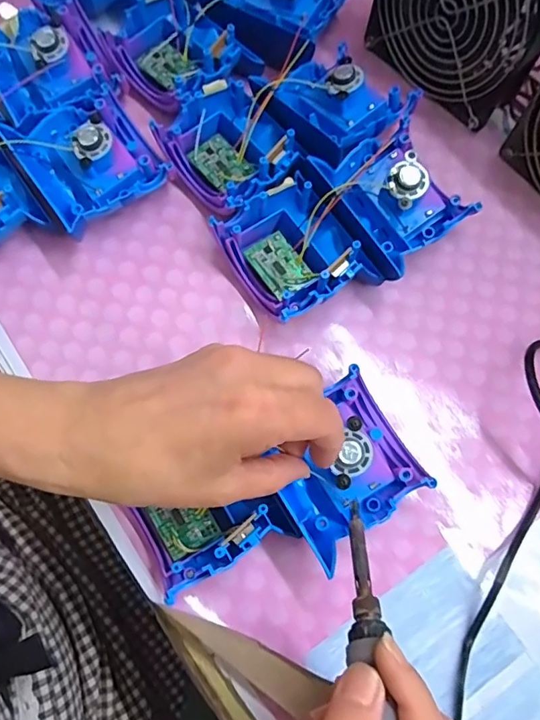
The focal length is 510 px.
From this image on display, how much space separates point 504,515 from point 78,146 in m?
0.35

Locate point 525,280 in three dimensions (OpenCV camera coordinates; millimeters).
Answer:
(177, -53, 366)

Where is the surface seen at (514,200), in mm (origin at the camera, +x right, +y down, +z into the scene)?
(180, -116, 393)

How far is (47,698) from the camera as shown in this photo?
34.1 cm

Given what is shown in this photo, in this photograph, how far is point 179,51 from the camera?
1.268 ft

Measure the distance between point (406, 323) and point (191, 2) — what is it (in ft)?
0.94

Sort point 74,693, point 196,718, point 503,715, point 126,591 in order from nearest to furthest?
point 503,715 → point 74,693 → point 126,591 → point 196,718

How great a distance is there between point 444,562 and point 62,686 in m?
0.30

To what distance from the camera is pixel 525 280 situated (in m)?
0.37

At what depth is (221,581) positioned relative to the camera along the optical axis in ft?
0.94

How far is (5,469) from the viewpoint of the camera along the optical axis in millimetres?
204

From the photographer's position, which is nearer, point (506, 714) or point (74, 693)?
point (506, 714)

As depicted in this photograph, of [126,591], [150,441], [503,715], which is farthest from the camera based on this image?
[126,591]

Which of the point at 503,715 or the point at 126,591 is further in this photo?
the point at 126,591

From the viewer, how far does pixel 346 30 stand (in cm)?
43.4

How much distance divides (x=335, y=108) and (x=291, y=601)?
0.32 metres

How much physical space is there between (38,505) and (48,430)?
26.8 cm

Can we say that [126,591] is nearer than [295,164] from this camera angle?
No

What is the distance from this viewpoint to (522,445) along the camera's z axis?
32.6 centimetres

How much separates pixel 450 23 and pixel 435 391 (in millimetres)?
248

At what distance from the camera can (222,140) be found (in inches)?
14.36

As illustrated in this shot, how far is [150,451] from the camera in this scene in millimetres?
198

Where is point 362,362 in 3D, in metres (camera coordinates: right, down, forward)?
(0.060, 0.003, 0.339)
